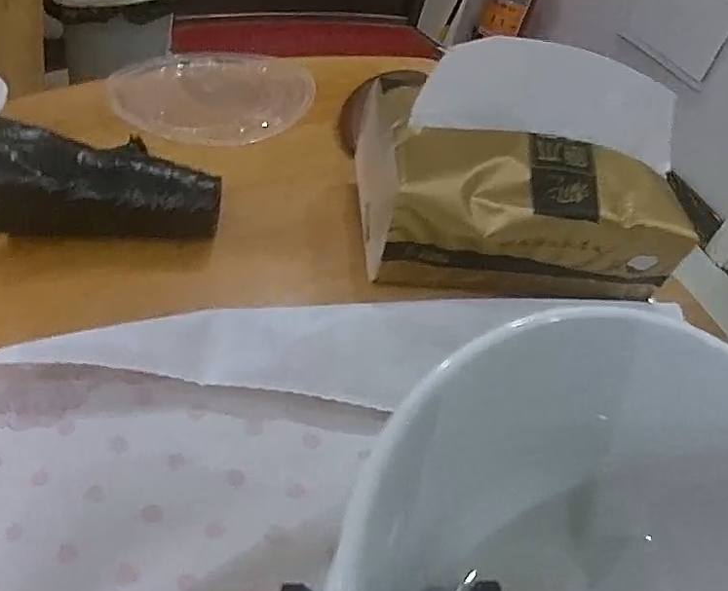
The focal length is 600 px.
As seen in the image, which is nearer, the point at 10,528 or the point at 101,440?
the point at 10,528

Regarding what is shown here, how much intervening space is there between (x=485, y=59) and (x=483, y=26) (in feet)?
5.704

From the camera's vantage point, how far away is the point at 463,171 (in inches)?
9.98

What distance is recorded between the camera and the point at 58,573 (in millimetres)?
158

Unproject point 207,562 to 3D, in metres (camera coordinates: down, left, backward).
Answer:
(0.083, 0.052, -0.173)

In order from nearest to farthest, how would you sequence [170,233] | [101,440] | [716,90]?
[101,440] < [170,233] < [716,90]

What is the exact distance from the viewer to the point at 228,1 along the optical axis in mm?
1694

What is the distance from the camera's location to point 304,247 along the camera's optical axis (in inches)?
11.64

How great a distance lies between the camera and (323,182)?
13.37 inches

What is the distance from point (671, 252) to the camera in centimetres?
27.5

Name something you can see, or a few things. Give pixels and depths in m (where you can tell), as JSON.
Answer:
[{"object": "gold tissue box", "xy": [522, 216], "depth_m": 0.254}, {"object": "clear plastic lid", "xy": [210, 99]}, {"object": "black bag", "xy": [103, 197], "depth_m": 0.253}, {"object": "wooden table", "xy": [249, 275], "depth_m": 0.274}]

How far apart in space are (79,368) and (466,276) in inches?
6.81

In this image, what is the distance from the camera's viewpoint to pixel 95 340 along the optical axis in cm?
21.0

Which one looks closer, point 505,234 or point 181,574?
point 181,574

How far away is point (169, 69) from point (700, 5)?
1.434m

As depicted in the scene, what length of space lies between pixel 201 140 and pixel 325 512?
0.243m

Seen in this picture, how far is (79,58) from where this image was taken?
1087 mm

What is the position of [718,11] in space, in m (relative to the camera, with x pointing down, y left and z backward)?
(-0.791, -0.857, -1.207)
